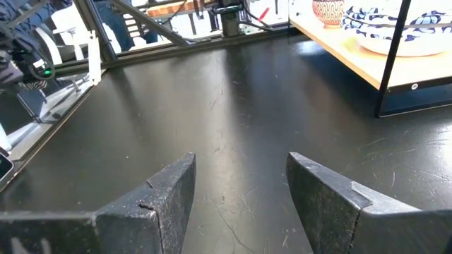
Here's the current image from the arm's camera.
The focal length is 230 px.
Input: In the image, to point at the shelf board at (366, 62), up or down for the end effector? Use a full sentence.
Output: For the jaws to point directly at the shelf board at (366, 62), the camera frame direction is up.
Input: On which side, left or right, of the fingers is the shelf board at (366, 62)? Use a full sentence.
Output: To line up with the shelf board at (366, 62), the gripper must shift right.
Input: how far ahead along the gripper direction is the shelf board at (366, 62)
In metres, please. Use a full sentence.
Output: To be level with the shelf board at (366, 62), the gripper must still advance 0.249 m.
